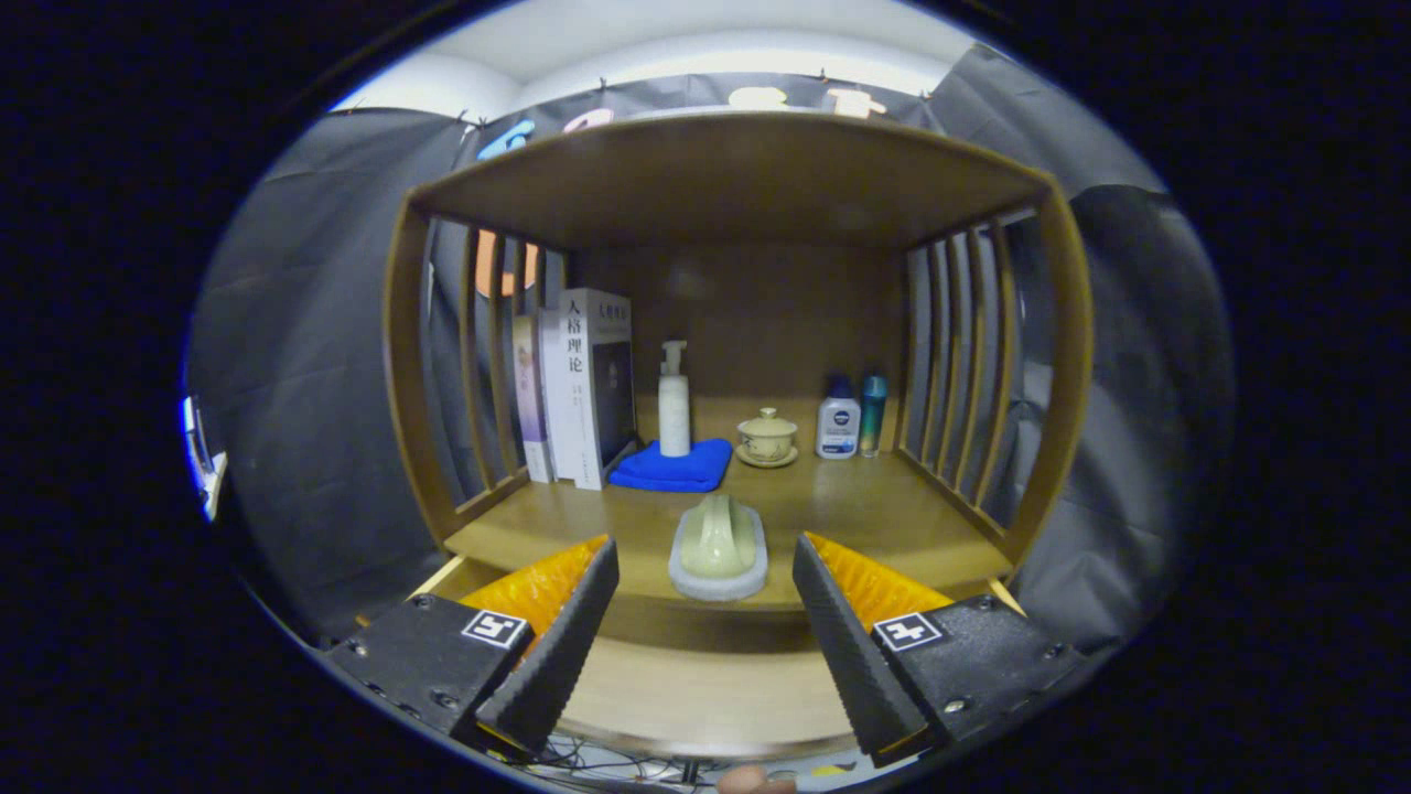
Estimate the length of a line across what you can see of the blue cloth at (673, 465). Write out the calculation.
Actual size ≈ 13.6 cm
Opposite edges: (618, 465), (726, 465)
Size in the image = 726 − 618 = 108 px
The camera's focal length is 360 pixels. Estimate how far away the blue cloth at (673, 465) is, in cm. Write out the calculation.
Depth = focal length × actual size ÷ size in the image = 360 × 13.6 ÷ 108 = 45.3 cm
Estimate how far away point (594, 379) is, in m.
0.387
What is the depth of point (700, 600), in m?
0.219
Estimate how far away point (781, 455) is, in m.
0.474
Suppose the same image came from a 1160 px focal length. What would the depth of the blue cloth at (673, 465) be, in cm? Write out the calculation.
Depth = focal length × actual size ÷ size in the image = 1160 × 13.6 ÷ 108 = 146.1 cm
